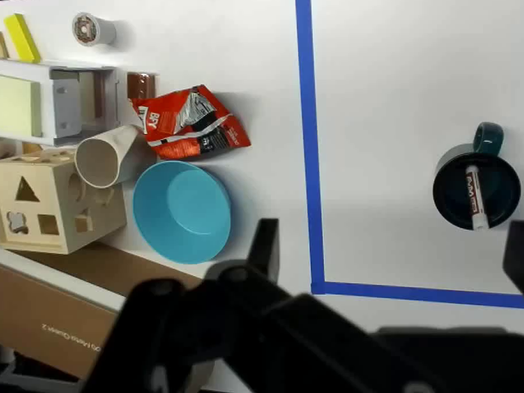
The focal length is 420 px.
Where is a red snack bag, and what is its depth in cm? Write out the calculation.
Pixel: (191, 125)
Edge pixels: (143, 131), (231, 114)
Size in the image = sqrt((231 - 143)^2 + (131 - 114)^2) = 90 px
Real size: about 14.5 cm
Depth = focal length * real size / size in the image = 420 * 14.5 / 90 = 67.7 cm
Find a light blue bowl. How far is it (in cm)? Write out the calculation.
Pixel: (181, 196)
Edge pixels: (133, 212), (230, 212)
Size in the image = 230 - 133 = 97 px
Real size: about 16.5 cm
Depth = focal length * real size / size in the image = 420 * 16.5 / 97 = 71.4 cm
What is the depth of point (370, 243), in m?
0.69
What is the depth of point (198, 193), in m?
0.74
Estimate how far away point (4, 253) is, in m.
0.73
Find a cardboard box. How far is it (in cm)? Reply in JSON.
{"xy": [47, 297], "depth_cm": 69.9}
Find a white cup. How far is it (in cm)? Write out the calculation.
Pixel: (114, 155)
Edge pixels: (105, 131), (123, 181)
Size in the image = sqrt((123 - 105)^2 + (181 - 131)^2) = 53 px
Real size: about 8.2 cm
Depth = focal length * real size / size in the image = 420 * 8.2 / 53 = 65.0 cm
